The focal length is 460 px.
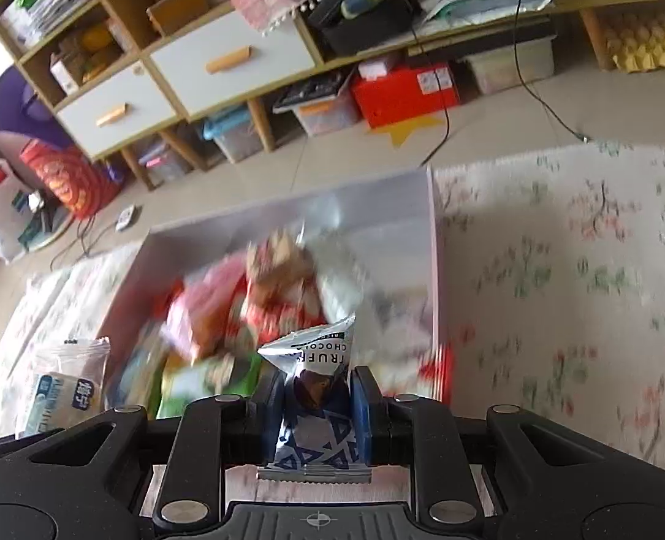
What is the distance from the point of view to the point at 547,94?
2.858ft

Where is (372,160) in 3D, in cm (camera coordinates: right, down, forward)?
(8.6, -23.6, 96.7)

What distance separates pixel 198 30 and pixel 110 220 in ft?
2.35

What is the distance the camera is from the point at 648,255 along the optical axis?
23.0 centimetres

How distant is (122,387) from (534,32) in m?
0.95

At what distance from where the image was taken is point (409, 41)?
0.85m

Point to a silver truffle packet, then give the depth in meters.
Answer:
[317,372], 0.126 meters

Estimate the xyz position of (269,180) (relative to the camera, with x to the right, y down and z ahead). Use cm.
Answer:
(-15.2, -21.6, 108.4)

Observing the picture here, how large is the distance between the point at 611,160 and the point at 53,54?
4.280 feet

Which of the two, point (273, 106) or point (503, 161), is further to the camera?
point (273, 106)

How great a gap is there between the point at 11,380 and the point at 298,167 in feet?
2.64

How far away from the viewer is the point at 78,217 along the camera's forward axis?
4.752 ft

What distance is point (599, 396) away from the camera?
196 mm

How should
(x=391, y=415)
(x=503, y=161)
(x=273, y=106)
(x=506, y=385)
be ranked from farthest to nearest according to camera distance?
(x=273, y=106) → (x=503, y=161) → (x=506, y=385) → (x=391, y=415)

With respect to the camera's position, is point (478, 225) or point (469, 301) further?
point (478, 225)

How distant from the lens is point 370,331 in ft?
0.77

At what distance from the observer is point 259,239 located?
14.34 inches

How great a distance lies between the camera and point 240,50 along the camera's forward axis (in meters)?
0.92
